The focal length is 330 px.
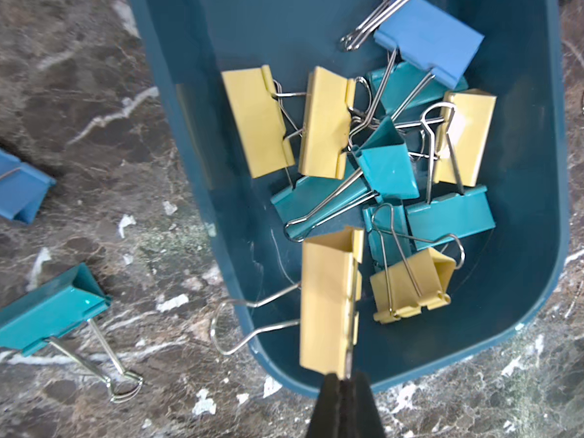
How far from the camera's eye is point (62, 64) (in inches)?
7.15

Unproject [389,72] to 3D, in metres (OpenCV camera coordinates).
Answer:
(0.054, -0.075, 0.170)

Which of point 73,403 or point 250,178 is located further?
point 73,403

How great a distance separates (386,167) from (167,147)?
0.393 ft

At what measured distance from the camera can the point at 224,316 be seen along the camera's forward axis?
0.713 feet

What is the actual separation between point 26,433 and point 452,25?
1.062 ft

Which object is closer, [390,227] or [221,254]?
[221,254]

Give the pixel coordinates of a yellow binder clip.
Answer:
(327, 303)

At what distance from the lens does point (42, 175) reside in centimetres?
18.7

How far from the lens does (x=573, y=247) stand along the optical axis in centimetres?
21.9

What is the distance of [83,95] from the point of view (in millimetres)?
185

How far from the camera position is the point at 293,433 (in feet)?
0.790

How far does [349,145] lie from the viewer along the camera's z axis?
177mm

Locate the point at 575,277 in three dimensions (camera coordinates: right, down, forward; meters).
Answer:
(0.222, 0.043, 0.225)

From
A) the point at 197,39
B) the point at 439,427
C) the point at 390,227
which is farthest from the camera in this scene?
the point at 439,427

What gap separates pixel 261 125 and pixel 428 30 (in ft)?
0.317

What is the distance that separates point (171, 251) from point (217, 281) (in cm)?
3.1

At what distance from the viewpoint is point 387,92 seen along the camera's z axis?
0.174 metres
